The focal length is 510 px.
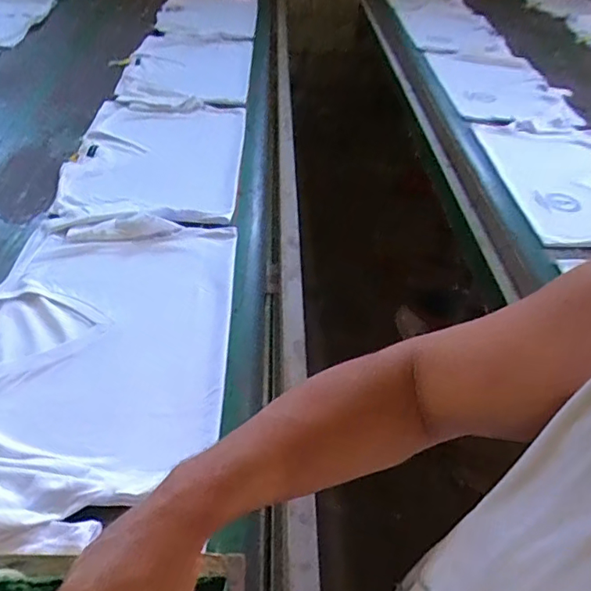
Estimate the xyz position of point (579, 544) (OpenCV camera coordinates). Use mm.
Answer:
(142, 124, 253)

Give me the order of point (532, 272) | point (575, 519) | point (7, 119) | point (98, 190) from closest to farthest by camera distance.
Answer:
1. point (575, 519)
2. point (532, 272)
3. point (98, 190)
4. point (7, 119)

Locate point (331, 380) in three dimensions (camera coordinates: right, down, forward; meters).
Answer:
(0.032, 0.074, 0.443)

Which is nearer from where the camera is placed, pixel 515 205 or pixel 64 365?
pixel 64 365

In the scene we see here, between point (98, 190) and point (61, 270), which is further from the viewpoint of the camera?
point (98, 190)

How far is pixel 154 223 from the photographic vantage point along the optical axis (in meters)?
0.90

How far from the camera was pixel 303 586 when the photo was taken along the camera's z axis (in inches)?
21.26

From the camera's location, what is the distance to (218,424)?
25.48 inches

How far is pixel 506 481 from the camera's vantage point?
32.2cm

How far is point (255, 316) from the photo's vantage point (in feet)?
2.68

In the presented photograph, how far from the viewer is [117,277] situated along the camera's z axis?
2.670 feet

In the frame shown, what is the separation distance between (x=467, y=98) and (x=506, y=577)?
56.85 inches

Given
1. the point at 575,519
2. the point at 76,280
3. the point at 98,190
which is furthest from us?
the point at 98,190

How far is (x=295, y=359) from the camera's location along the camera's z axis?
0.75m

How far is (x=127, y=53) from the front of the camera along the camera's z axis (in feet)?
5.14

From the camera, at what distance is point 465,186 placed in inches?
44.72

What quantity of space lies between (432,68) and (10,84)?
1.23 meters

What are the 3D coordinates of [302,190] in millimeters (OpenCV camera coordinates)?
(39, -547, 2640)

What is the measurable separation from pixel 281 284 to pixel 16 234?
472 millimetres

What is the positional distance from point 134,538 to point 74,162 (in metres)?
0.90

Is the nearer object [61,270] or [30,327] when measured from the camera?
[30,327]

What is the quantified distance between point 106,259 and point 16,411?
294 mm

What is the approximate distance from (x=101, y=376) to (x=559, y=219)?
0.90 metres
